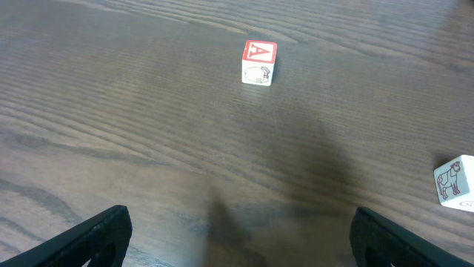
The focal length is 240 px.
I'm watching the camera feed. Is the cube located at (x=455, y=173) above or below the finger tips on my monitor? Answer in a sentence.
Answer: In the image, the cube located at (x=455, y=173) is above the finger tips.
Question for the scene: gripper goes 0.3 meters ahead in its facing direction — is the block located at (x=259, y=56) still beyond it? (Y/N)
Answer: N
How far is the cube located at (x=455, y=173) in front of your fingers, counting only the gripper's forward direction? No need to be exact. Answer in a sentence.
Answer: To be level with the cube located at (x=455, y=173), the gripper must still advance 7 centimeters.
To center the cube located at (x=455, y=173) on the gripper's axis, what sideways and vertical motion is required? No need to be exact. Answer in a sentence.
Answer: Aligning the claw with the cube located at (x=455, y=173) in gripper coordinates takes 16 centimeters right and 3 centimeters down.
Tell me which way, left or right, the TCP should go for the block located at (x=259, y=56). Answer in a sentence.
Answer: To bring the tool in line with the block located at (x=259, y=56), nudge it right.
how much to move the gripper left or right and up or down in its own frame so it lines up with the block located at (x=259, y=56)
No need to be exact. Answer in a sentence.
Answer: In the end effector's frame, pointing the fingers straight at the block located at (x=259, y=56) calls for a shift of 2 centimeters right and 4 centimeters up.
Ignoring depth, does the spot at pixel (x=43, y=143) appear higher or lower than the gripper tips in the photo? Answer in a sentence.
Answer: In the photo, the spot at pixel (x=43, y=143) appears higher than the gripper tips.
